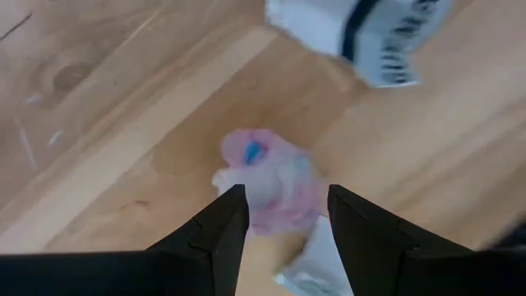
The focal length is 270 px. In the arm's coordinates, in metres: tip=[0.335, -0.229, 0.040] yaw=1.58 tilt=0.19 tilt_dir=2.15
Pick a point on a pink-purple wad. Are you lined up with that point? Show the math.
Pink-purple wad: pixel (267, 185)
Where the gripper would land: (282, 186)
Offset right in the image ≈ -0.007 m
Offset up in the image ≈ 0.000 m
Image right, in the arm's axes = (cos(yaw), sin(yaw)) = (cos(1.58), sin(1.58)) = (-0.009, 1.000)
Image up, in the arm's axes = (-sin(yaw), cos(yaw)) = (-1.000, -0.009)
Move = offset right × image right + offset up × image up = -0.007 × (-0.009, 1.000) + 0.000 × (-1.000, -0.009) = (0.000, -0.007) m
New position = tip + move = (0.335, -0.229) + (0.000, -0.007) = (0.335, -0.236) m
Distance to move = √(0.000² + (-0.007)²) = 0.007 m
Lined up (within 0.02 m)? 0.007 < 0.02, so yes
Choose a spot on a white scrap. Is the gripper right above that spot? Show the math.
White scrap: pixel (316, 263)
Where the gripper would land: (282, 186)
Offset right in the image ≈ 0.026 m
Offset up in the image ≈ -0.060 m
Image right, in the arm's axes = (cos(yaw), sin(yaw)) = (cos(1.58), sin(1.58)) = (-0.009, 1.000)
Image up, in the arm's axes = (-sin(yaw), cos(yaw)) = (-1.000, -0.009)
Move = offset right × image right + offset up × image up = 0.026 × (-0.009, 1.000) + (-0.060) × (-1.000, -0.009) = (0.060, 0.027) m
New position = tip + move = (0.335, -0.229) + (0.060, 0.027) = (0.395, -0.202) m
Distance to move = √(0.060² + 0.027²) = 0.066 m
Lined up (within 0.02 m)? 0.066 ≥ 0.02, so no
